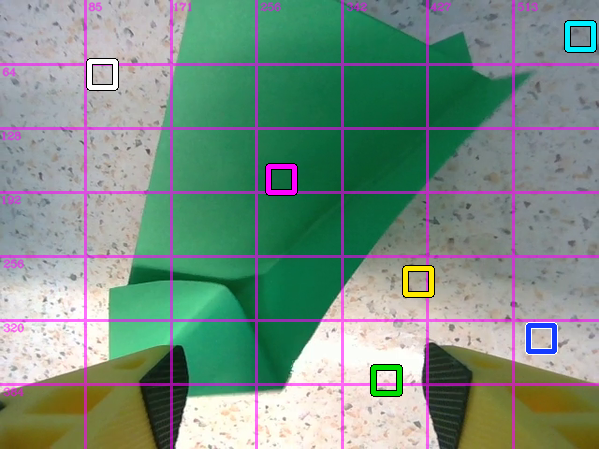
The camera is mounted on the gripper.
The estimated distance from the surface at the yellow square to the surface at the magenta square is 5.9 centimetres.
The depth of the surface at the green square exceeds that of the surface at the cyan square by 3.2 centimetres.
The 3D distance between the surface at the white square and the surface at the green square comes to 16.5 centimetres.
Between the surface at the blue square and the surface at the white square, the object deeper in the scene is the surface at the white square.
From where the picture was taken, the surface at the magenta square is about 12.5 centimetres away.
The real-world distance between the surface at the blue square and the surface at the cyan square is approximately 9.2 centimetres.
